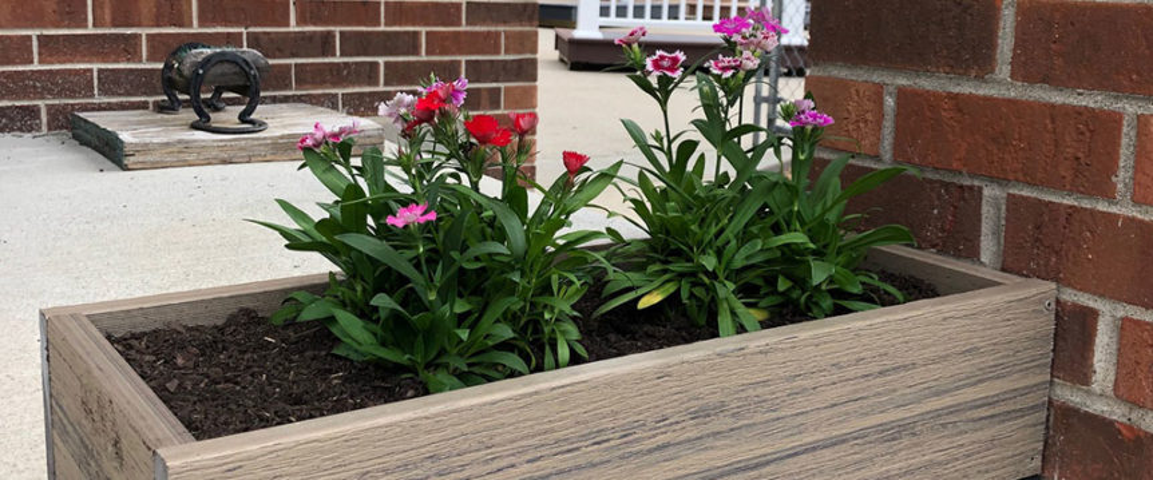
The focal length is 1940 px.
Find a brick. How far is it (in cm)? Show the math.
Pixel: (1009, 139)
Edges: (896, 121), (1118, 155)
Size in the image = √((1118 - 896)² + (155 - 121)²) = 225 px
Physical size ≈ 19.3 cm
Depth = focal length × physical size / size in the image = 1940 × 19.3 / 225 = 166.4 cm
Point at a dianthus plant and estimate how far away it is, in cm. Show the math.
Pixel: (446, 244)
Edges: (298, 145), (579, 334)
Size in the image = √((579 - 298)² + (334 - 145)²) = 339 px
Physical size ≈ 26.1 cm
Depth = focal length × physical size / size in the image = 1940 × 26.1 / 339 = 149.4 cm
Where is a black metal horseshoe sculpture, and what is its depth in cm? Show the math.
Pixel: (221, 79)
Edges: (161, 71), (260, 94)
Size in the image = √((260 - 161)² + (94 - 71)²) = 102 px
Physical size ≈ 15.1 cm
Depth = focal length × physical size / size in the image = 1940 × 15.1 / 102 = 287.2 cm
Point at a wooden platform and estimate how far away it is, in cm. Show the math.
Pixel: (206, 146)
Edges: (75, 138), (383, 130)
Size in the image = √((383 - 75)² + (138 - 130)²) = 308 px
Physical size ≈ 44.2 cm
Depth = focal length × physical size / size in the image = 1940 × 44.2 / 308 = 278.4 cm
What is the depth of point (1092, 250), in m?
1.616
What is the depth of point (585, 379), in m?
1.369
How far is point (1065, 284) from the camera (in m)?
1.642
